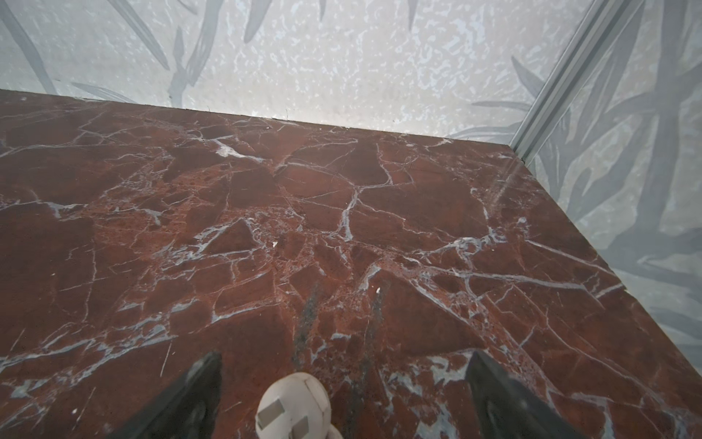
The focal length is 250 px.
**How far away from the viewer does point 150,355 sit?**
~162 mm

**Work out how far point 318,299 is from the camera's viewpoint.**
~201 mm

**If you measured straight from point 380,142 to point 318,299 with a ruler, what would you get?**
~263 mm

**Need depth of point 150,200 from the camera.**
~254 mm

